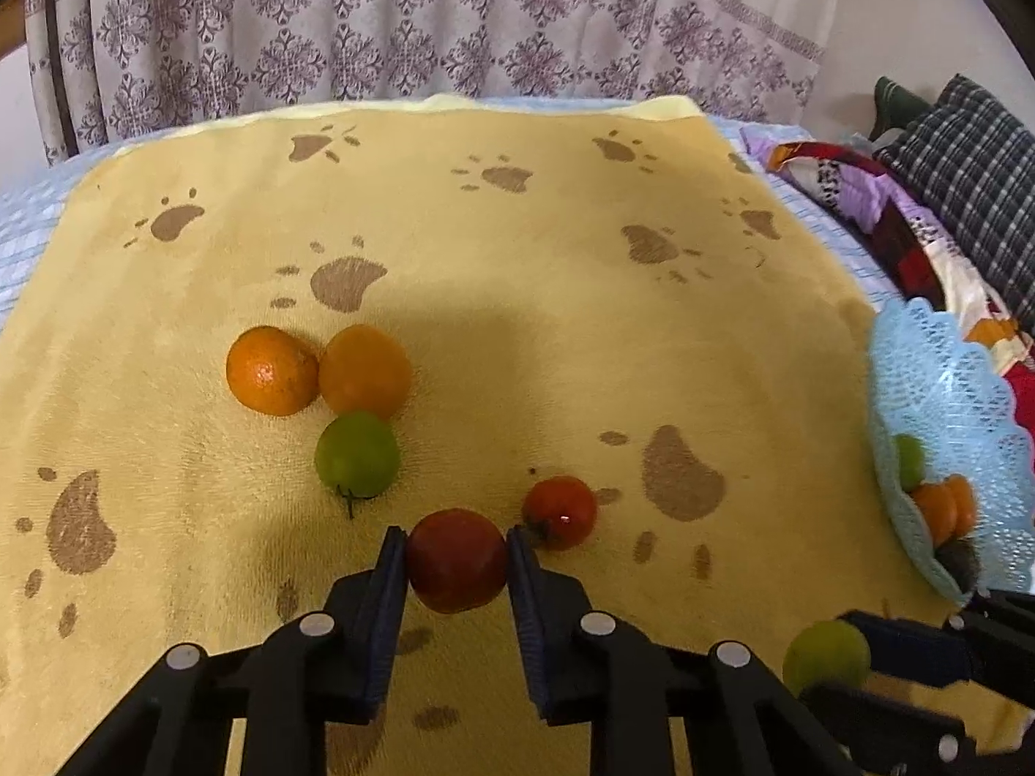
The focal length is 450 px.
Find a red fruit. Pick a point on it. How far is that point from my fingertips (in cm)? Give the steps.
Where the fingertips would meet: at (456, 542), depth ≈ 13.1 cm
Red fruit: at (455, 554), depth ≈ 10.9 cm
Forward = object depth - fingertip depth = 10.9 - 13.1 = -2.2 cm
Right of the fingertips ≈ 0.0 cm
Down from the fingertips ≈ -0.3 cm
Total distance = √(forward² + right² + down²) = √((-2.2)² + 0.0² + (-0.3)²) = 2.2 cm
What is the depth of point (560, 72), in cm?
57.7
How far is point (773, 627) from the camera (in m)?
0.133
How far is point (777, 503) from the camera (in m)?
0.163
